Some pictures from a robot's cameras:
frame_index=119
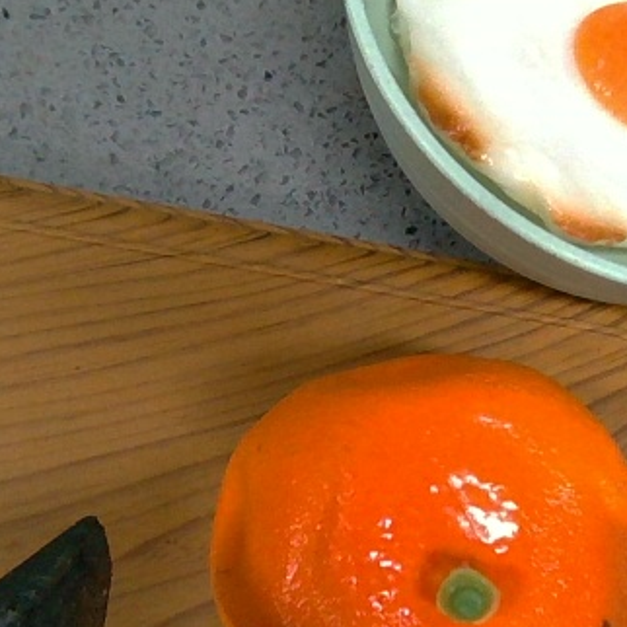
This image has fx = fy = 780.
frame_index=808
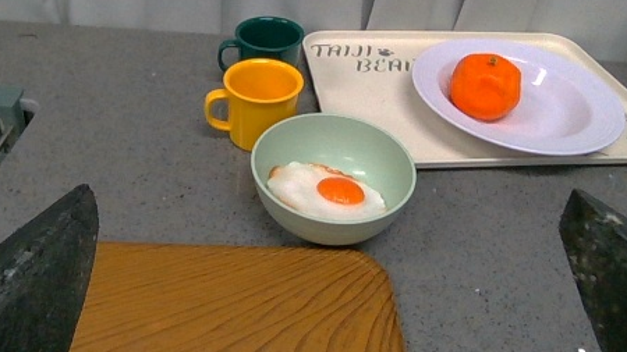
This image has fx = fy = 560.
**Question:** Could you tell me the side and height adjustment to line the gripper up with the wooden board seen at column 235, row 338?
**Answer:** 1.4 inches left, 9.8 inches down

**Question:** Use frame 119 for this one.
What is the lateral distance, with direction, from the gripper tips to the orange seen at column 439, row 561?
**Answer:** 0.1 inches right

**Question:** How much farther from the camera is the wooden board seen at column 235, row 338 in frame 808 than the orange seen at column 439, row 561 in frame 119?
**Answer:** 10.4 inches

